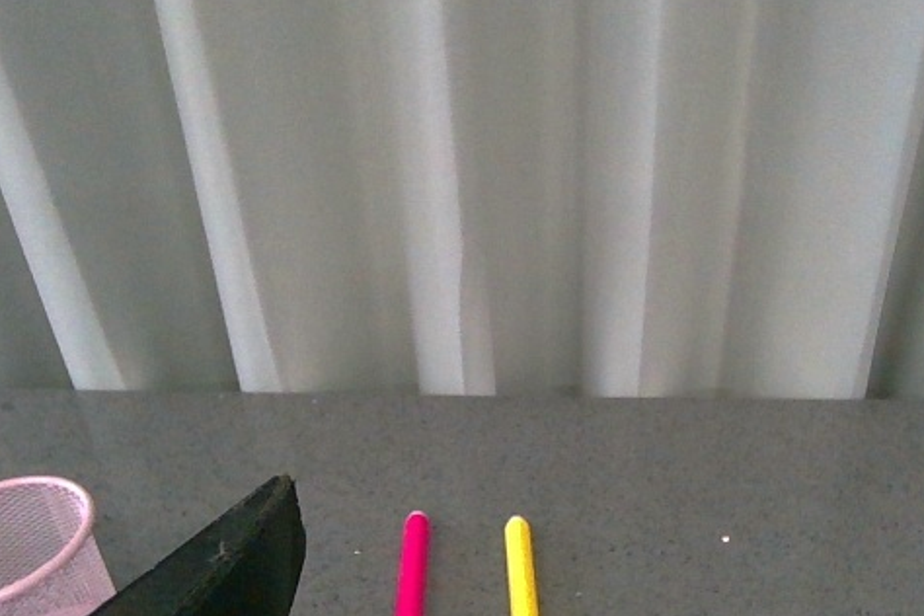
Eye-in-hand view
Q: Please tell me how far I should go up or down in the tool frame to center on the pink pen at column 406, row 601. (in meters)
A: Down: 0.292 meters
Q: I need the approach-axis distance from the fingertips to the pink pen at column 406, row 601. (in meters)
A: 0.234 meters
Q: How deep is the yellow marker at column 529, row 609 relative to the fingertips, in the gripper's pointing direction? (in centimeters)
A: 22.7 centimeters
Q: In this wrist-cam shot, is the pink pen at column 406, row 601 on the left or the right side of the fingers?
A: Left
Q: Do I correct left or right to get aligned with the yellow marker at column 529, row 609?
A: Left
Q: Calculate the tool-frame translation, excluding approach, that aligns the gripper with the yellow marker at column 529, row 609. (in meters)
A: Left: 0.017 meters / down: 0.290 meters
